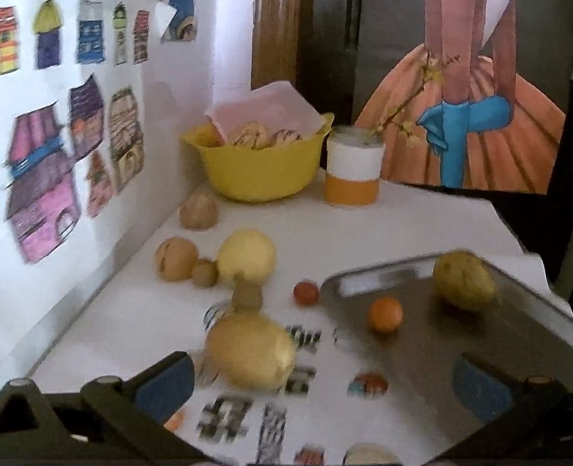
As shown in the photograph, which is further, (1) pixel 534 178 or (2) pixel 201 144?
(1) pixel 534 178

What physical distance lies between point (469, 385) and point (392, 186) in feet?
1.91

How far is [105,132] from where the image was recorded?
34.1cm

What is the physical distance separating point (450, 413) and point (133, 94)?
0.42 m

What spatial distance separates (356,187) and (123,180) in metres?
0.31

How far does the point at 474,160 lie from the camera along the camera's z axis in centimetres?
92.5

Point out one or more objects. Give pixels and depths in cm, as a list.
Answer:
- white table [428, 218]: 55.4 cm
- yellow pear [250, 352]: 24.5 cm
- yellow bowl [260, 169]: 51.7 cm

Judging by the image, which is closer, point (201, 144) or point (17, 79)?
point (17, 79)

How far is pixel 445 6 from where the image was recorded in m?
0.76

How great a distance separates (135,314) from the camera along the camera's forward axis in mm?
340

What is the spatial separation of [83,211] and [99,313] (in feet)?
0.31

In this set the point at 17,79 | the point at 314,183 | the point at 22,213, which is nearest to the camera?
the point at 17,79

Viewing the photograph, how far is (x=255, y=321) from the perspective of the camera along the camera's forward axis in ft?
0.86

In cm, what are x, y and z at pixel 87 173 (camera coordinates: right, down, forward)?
(-17.1, -5.2, 31.5)

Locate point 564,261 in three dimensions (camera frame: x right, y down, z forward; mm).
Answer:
(872, 79, 1056)

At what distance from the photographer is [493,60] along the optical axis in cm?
81.2

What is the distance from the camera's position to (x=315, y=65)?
2.733 ft

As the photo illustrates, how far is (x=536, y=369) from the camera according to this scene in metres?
0.27
